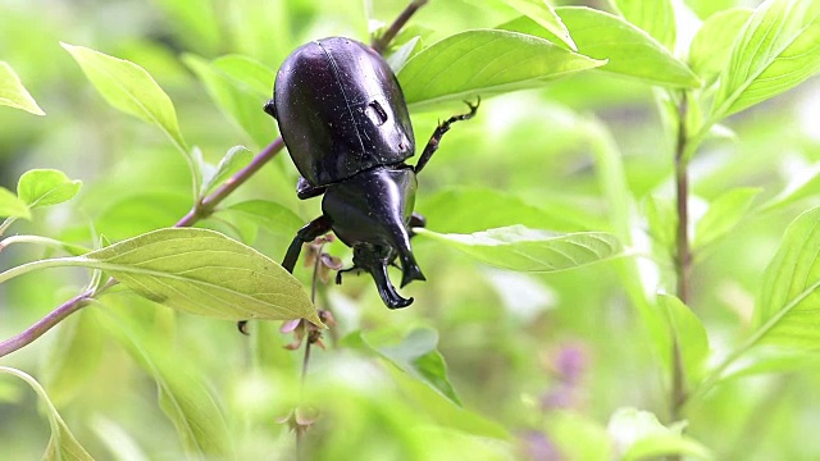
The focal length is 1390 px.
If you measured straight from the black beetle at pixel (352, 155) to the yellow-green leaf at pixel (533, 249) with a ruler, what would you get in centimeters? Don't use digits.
four centimetres
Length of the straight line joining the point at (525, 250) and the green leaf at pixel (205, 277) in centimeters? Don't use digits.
five centimetres
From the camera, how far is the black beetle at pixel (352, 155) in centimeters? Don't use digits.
twenty-two centimetres
